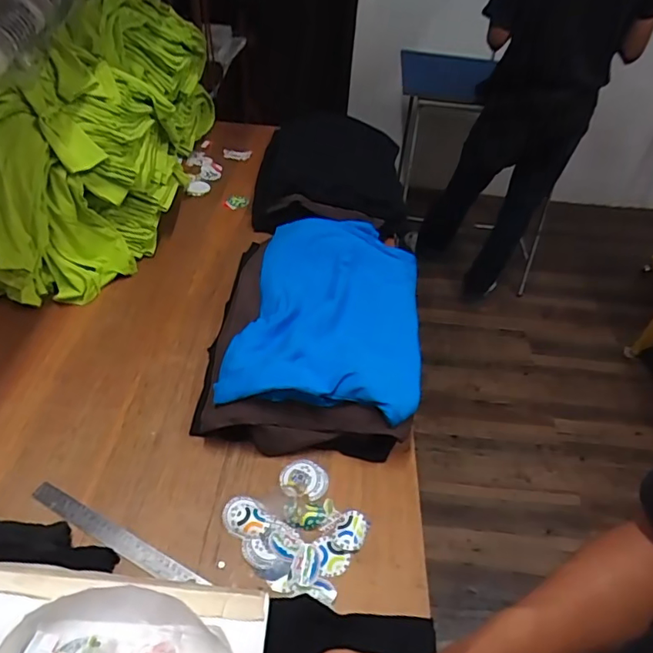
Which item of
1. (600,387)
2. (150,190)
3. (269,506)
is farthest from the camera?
(600,387)

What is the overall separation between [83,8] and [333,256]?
74.5cm

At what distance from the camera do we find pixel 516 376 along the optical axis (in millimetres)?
2095

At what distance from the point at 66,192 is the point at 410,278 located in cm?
70.4

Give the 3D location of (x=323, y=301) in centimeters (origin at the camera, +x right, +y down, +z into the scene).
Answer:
(-0.7, -4.7, 98.6)

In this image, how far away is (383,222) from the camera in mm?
1253

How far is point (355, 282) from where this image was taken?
1.081m

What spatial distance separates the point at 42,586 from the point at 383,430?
47.2 cm

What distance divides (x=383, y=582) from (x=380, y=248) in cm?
69.2

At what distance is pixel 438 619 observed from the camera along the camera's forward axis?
55.32 inches

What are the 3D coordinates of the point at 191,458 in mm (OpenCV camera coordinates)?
(-208, 203, 799)

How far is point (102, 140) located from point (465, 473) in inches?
56.80

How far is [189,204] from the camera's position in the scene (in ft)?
4.281

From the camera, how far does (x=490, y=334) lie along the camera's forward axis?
2.261 m

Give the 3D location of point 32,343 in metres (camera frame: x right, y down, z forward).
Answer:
(-0.524, 0.030, 0.928)

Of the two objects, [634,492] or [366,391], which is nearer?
[366,391]

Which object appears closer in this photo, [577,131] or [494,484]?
[494,484]

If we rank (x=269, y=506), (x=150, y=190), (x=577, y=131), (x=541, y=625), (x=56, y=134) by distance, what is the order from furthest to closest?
(x=577, y=131) > (x=150, y=190) > (x=56, y=134) > (x=269, y=506) > (x=541, y=625)

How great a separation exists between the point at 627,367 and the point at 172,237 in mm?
2047

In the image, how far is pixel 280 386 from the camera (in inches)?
30.35

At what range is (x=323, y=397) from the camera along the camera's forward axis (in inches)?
31.28

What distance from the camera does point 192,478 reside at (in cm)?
77.2

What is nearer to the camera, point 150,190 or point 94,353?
point 94,353
